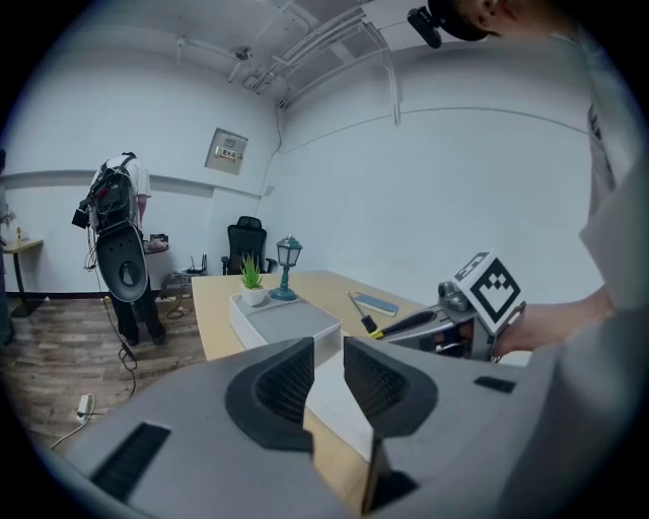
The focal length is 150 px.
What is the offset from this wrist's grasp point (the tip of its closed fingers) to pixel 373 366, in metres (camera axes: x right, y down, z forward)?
(0.019, 0.006, -0.038)

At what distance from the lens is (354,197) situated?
1170 mm

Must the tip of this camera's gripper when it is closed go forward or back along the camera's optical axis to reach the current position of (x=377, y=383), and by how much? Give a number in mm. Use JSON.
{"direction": "back", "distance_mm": 42}

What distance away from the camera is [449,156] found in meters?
0.694

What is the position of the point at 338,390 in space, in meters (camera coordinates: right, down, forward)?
(0.026, 0.251, 0.236)

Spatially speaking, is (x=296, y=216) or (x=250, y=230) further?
(x=250, y=230)

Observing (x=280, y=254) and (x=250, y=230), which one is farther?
(x=250, y=230)

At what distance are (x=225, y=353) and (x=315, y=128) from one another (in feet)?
6.993

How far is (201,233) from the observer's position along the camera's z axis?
5.418 feet

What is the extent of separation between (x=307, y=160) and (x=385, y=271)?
144.9 cm

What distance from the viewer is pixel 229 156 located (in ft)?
5.246

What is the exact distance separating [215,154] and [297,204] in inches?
51.37

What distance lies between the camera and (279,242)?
411 mm

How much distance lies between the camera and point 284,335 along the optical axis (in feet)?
0.941

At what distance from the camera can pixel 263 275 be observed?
876 mm

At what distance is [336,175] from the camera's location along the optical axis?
1.288 metres

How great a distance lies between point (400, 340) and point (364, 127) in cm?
158.0

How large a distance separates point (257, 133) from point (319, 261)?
207.8 centimetres

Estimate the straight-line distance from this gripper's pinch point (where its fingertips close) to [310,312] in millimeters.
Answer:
304

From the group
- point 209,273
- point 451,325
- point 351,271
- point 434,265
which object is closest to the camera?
point 451,325

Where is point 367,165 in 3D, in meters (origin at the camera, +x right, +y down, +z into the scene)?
(0.341, -0.743, 1.081)

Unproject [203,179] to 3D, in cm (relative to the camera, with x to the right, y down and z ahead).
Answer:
(-149.1, -97.5, 146.4)

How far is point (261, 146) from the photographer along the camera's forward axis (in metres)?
1.831

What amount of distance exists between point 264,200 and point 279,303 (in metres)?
2.063

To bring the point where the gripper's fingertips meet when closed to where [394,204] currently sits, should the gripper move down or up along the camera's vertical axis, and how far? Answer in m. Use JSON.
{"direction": "up", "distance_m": 0.430}

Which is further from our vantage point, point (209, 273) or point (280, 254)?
point (209, 273)

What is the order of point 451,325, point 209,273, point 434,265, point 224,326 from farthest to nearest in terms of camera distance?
point 209,273, point 434,265, point 224,326, point 451,325
